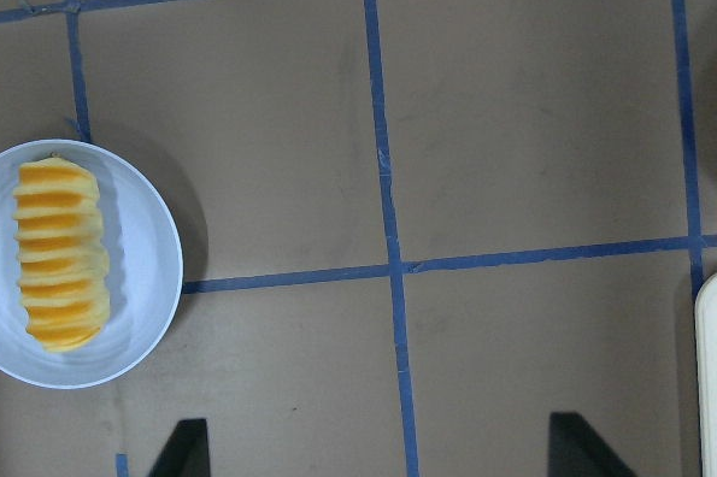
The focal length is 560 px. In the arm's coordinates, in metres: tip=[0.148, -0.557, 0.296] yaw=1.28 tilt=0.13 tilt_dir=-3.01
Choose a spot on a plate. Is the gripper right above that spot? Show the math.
Plate: at (140, 239)
Going straight down, the gripper lands at: (369, 298)
Gap right in the picture ≈ -0.188 m
Gap up in the picture ≈ 0.053 m
Picture right, in the arm's axes = (cos(yaw), sin(yaw)) = (cos(1.28), sin(1.28)) = (0.287, 0.958)
Picture up, in the arm's axes = (-sin(yaw), cos(yaw)) = (-0.958, 0.287)
Move = gap right × picture right + gap up × picture up = -0.188 × (0.287, 0.958) + 0.053 × (-0.958, 0.287) = (-0.105, -0.165) m
Goal = tip + move = (0.148, -0.557) + (-0.105, -0.165) = (0.043, -0.722) m
Distance to move = √((-0.105)² + (-0.165)²) = 0.196 m
Lined up (within 0.02 m)? 0.196 ≥ 0.02, so no
